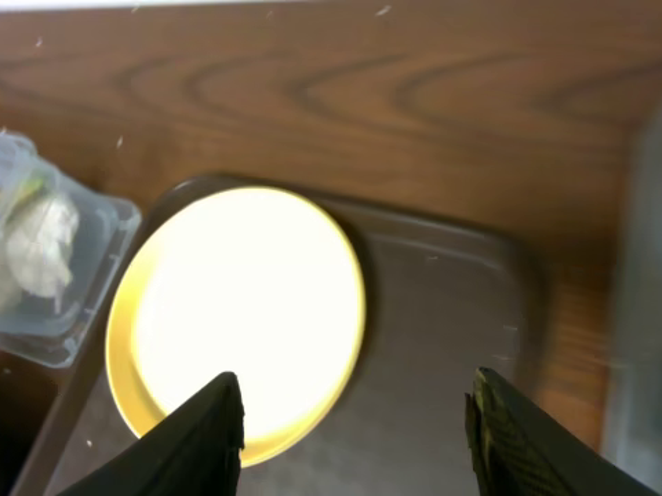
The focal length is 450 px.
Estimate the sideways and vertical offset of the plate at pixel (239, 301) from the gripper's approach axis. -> left 7.6 centimetres, then down 9.2 centimetres
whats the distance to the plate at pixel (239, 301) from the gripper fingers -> 22.8 centimetres
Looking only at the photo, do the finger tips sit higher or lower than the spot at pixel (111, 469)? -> higher
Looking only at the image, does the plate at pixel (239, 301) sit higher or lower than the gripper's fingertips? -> higher
